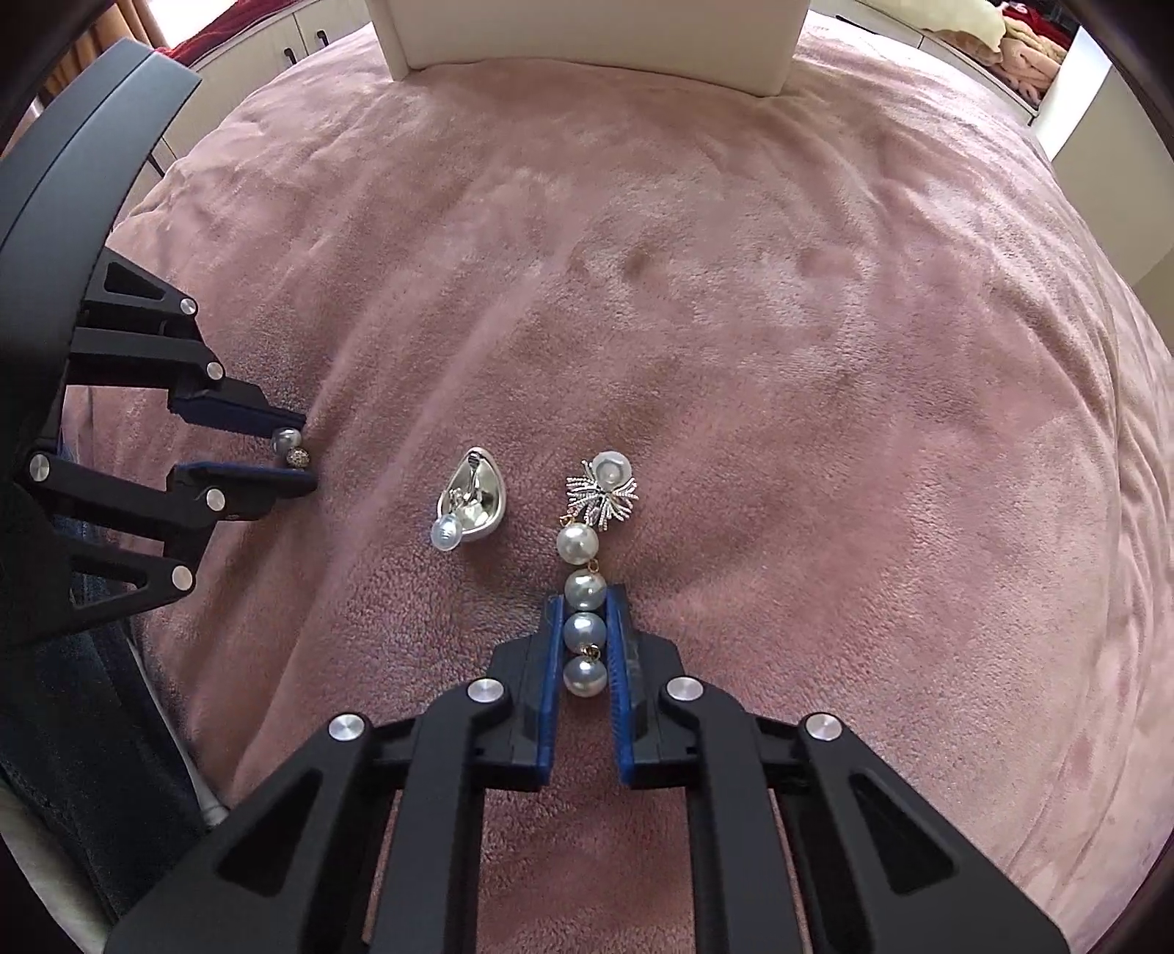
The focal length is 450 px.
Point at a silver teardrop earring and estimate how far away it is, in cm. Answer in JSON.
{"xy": [469, 503], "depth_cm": 12.0}
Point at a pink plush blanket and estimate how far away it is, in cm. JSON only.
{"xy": [807, 366], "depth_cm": 13.4}
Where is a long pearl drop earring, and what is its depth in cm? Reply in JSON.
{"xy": [585, 587], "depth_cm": 11.6}
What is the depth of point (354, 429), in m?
0.14
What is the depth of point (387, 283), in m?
0.15
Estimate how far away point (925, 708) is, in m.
0.09
